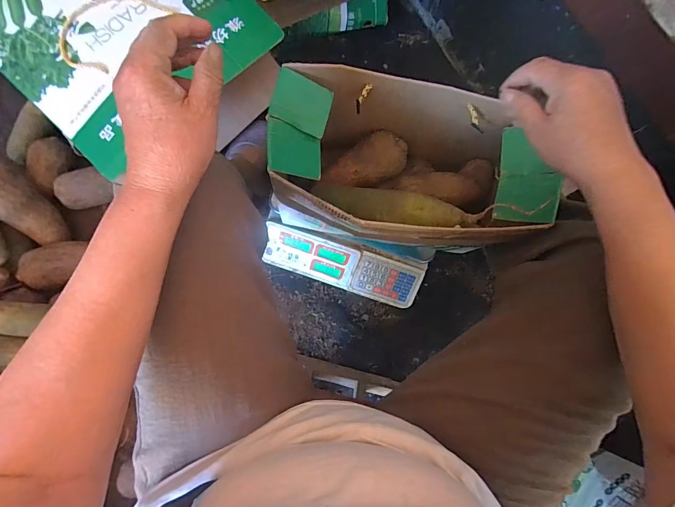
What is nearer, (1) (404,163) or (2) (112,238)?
(2) (112,238)

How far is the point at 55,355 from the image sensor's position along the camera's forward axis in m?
0.22

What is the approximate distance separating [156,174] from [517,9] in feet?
2.17

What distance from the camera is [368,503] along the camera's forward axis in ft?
0.83

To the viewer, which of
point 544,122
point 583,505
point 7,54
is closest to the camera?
point 544,122

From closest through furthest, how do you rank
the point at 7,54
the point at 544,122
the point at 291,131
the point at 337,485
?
1. the point at 337,485
2. the point at 544,122
3. the point at 291,131
4. the point at 7,54

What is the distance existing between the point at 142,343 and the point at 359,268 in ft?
1.57

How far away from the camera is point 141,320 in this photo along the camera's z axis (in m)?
0.26

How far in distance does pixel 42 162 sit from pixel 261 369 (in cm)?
63.4

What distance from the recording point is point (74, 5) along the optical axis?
0.49m

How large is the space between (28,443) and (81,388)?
0.04 metres

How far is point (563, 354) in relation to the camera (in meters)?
0.35

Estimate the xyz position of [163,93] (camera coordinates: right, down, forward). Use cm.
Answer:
(-11.3, -10.4, 23.5)

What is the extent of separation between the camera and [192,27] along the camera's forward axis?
0.856 ft

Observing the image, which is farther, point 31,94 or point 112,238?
point 31,94

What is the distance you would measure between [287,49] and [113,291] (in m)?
0.73

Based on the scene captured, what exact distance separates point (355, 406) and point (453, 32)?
761 mm

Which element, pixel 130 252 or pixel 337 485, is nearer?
pixel 130 252

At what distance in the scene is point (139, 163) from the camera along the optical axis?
244 millimetres

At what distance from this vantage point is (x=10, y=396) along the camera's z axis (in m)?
0.21

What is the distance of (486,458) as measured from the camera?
34.7 cm

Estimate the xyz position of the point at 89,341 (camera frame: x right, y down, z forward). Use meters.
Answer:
(-0.156, 0.055, 0.228)

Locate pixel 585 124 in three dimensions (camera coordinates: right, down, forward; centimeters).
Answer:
(19.0, -9.9, 27.8)
